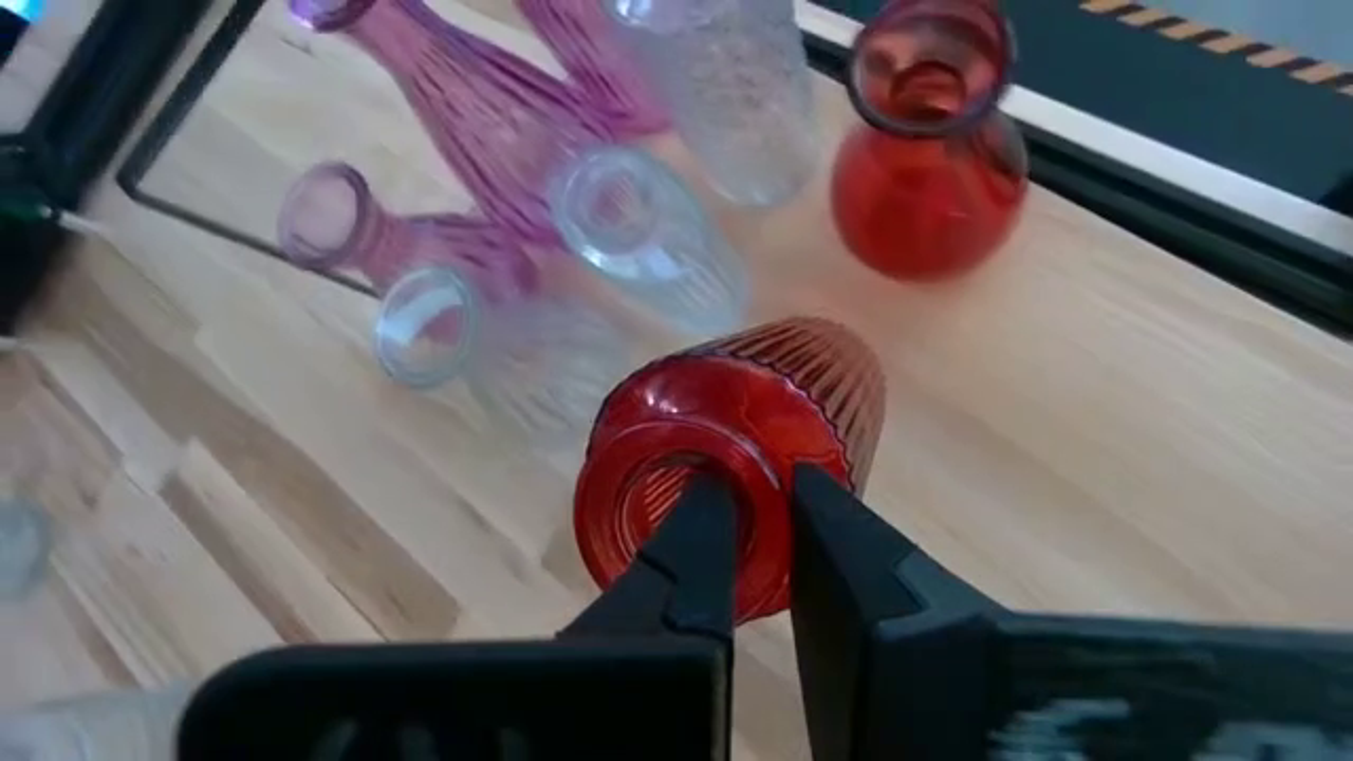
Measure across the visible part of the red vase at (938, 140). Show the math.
Physical size: about 6.0 cm
Edge pixels: (846, 140), (1022, 140)
Size in pixels = 1022 - 846 = 176 px
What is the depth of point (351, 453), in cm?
39.7
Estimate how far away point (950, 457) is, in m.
0.257
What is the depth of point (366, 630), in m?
0.373
